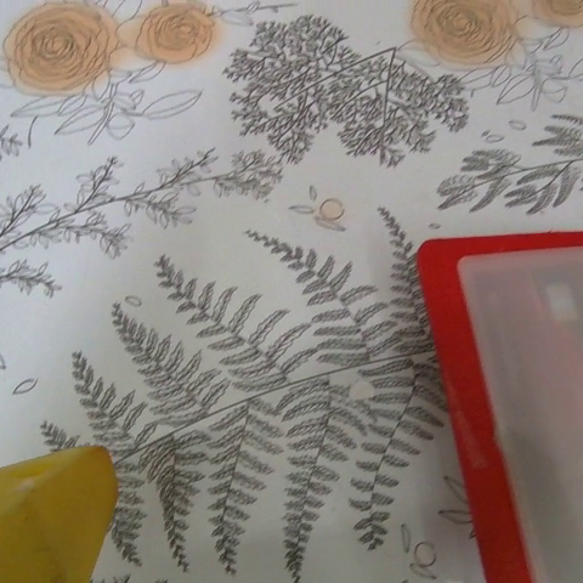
What's the gripper-frame vertical offset between the gripper's line and the red cover at (x=499, y=535)?
3.0 centimetres down
How far away along the pointing direction is the red cover at (x=499, y=535) from the gripper fingertips?
0.7 centimetres
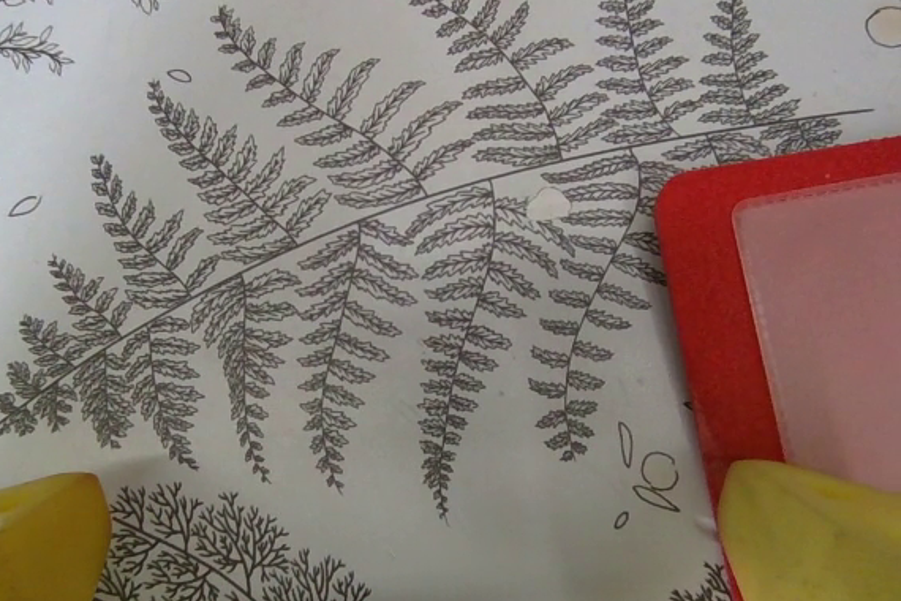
What's the gripper-frame vertical offset between the gripper's line and the red cover at (x=720, y=343)?
2.0 centimetres up
How far away along the pointing direction is the red cover at (x=720, y=343) from the gripper fingertips?
1.3 centimetres
